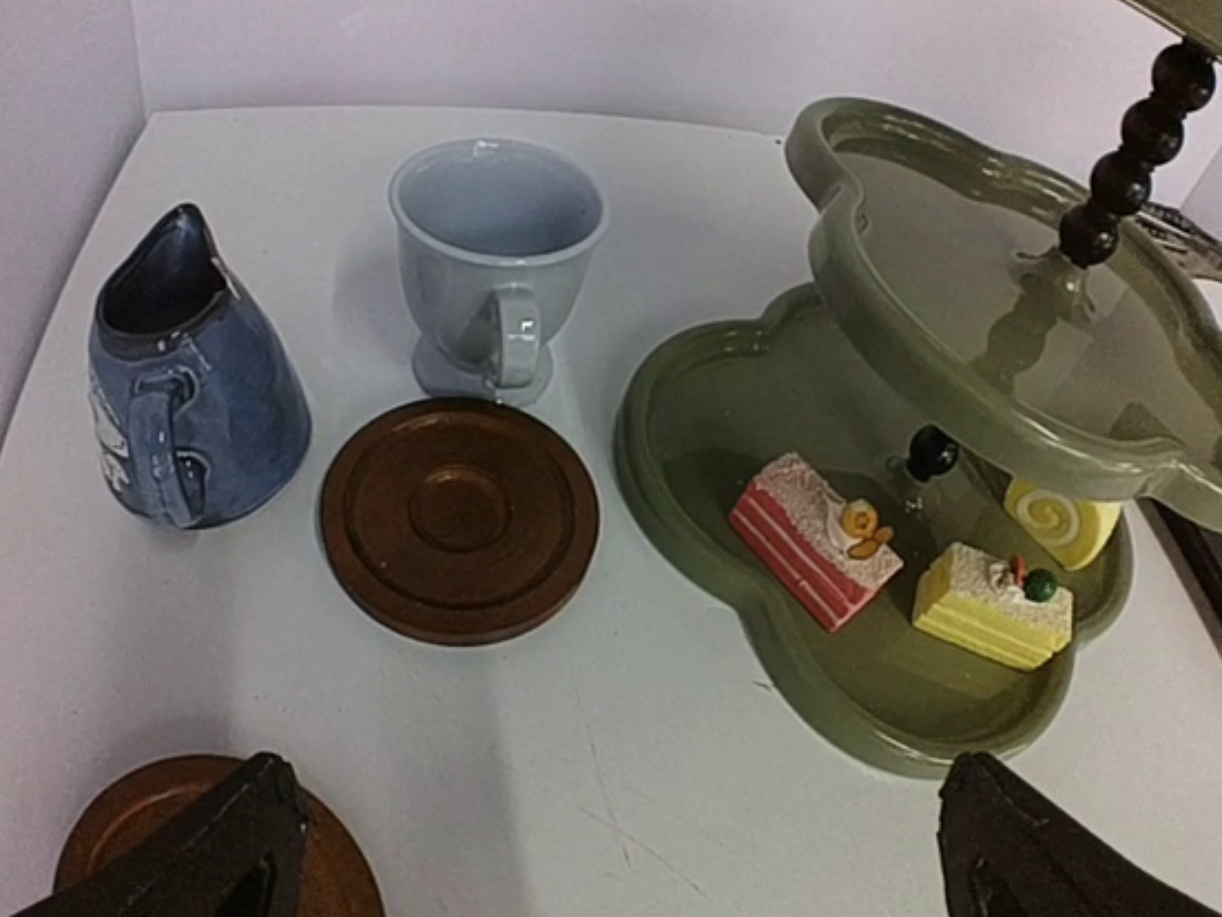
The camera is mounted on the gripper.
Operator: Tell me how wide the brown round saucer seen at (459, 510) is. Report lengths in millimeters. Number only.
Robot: 107
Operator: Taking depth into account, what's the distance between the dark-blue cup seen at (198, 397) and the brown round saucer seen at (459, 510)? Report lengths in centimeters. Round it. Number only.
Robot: 11
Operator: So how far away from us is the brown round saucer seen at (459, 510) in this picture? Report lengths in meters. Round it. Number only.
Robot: 0.29
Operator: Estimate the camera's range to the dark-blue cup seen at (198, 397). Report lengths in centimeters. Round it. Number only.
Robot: 23
